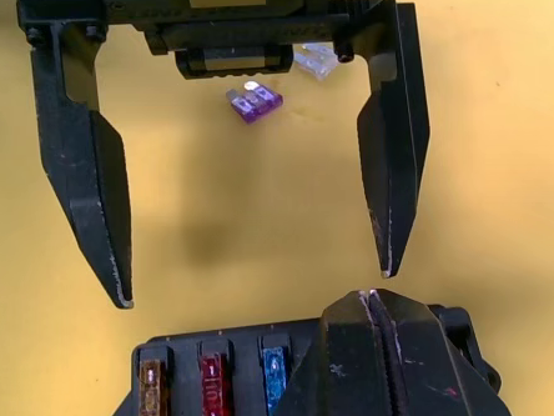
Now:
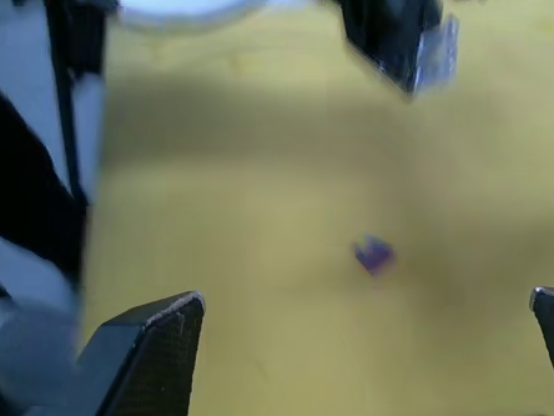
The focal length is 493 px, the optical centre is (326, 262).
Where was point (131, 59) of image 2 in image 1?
out of view
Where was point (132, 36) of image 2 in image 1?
out of view
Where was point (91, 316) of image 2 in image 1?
out of view
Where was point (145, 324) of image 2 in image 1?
on the gripper
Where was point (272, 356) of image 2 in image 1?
hidden
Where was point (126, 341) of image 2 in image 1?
on the gripper
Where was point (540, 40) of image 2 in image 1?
out of view
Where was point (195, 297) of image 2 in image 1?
on the gripper
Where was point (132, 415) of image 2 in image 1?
on the gripper
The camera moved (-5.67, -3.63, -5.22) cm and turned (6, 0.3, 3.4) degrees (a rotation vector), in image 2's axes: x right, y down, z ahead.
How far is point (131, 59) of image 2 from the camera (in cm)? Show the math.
Same point in image 1: out of view, so can't triangulate
Depth by eye ≈ 34.2 cm
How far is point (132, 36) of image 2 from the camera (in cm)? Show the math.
Same point in image 1: out of view, so can't triangulate
Depth by eye ≈ 35.6 cm
